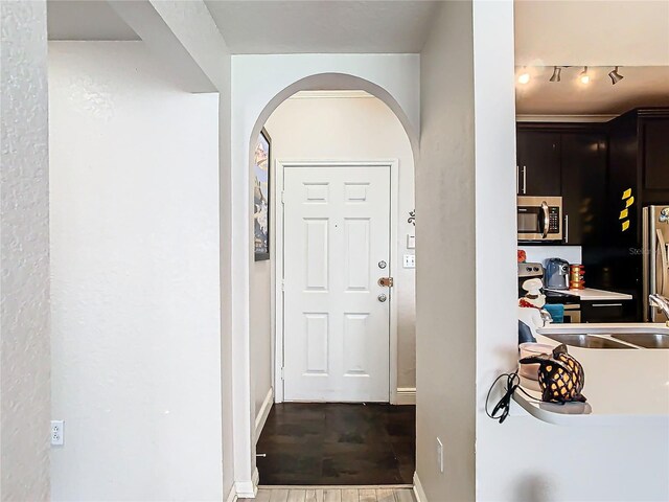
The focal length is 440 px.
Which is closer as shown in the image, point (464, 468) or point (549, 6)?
point (464, 468)

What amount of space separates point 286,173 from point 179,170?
5.51 feet

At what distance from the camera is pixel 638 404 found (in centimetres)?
117

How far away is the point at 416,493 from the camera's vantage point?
88.8 inches

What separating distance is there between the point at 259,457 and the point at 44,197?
2.41m

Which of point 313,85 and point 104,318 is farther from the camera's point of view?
point 313,85

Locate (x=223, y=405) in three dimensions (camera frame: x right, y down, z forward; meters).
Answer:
(-0.53, 0.73, 2.08)

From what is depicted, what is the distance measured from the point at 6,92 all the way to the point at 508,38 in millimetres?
1286

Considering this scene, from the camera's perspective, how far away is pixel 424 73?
2109 mm

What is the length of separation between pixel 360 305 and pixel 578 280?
1.84m

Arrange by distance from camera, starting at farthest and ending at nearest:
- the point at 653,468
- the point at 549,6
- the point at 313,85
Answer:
the point at 313,85 > the point at 549,6 > the point at 653,468

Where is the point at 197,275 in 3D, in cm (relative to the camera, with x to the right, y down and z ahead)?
(-64, 11, 203)

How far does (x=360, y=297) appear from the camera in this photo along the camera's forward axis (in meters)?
3.68

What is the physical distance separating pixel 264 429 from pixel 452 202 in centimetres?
232

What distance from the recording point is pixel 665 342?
193 centimetres

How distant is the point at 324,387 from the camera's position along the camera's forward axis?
3.71 m

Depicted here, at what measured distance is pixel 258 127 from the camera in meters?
2.33

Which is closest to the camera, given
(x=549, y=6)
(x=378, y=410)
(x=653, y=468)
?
(x=653, y=468)

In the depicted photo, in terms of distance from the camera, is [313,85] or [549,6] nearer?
[549,6]

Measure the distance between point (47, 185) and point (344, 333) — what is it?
3095 millimetres

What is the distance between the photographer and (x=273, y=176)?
361 centimetres

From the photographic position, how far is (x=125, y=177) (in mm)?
2027

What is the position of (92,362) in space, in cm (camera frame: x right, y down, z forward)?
(-113, 52, 204)
